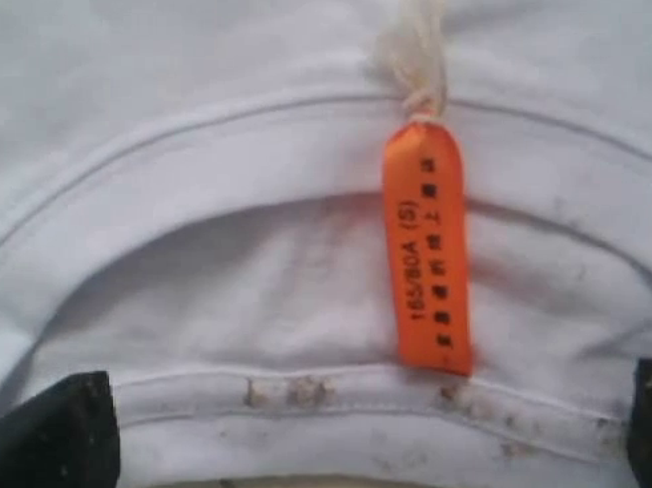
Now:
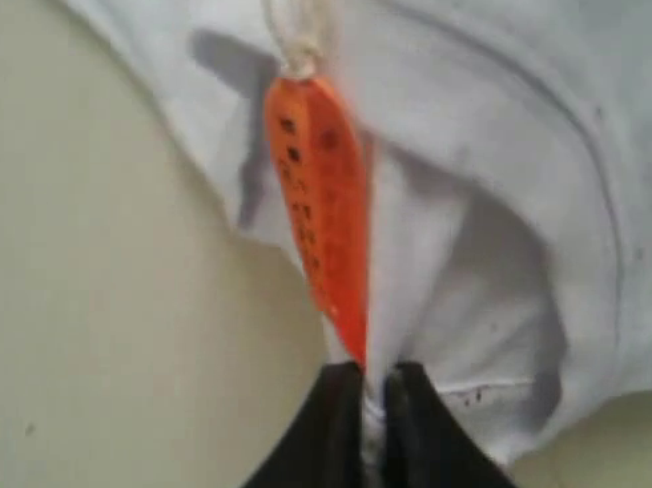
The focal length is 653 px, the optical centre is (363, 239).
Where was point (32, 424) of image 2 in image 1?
out of view
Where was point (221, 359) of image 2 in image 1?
out of view
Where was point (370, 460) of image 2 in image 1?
on the gripper
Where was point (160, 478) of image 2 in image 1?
out of view
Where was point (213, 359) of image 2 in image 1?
out of view
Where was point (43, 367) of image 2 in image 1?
out of view
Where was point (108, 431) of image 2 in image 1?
out of view
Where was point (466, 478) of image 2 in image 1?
on the gripper
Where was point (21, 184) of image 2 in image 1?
out of view
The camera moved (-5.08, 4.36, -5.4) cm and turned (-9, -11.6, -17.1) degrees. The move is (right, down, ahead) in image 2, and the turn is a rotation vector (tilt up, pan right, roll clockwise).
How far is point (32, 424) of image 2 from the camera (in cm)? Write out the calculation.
In image 1: out of view, so can't triangulate
Estimated depth ≈ 31.8 cm
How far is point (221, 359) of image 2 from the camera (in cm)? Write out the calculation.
In image 1: out of view, so can't triangulate
Estimated depth ≈ 26.6 cm
